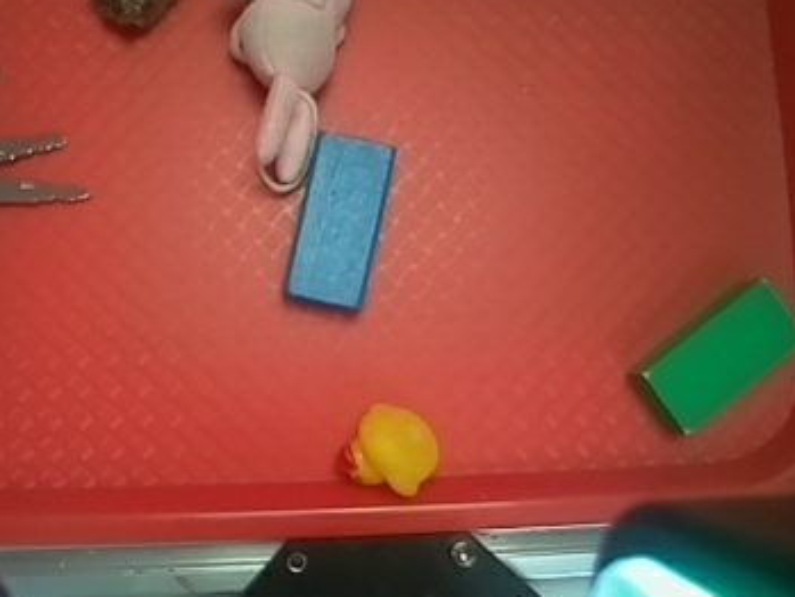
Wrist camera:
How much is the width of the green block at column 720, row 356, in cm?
About 3.2 cm.

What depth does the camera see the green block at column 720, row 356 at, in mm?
Close to 272 mm.

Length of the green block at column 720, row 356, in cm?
It's 6.5 cm long.

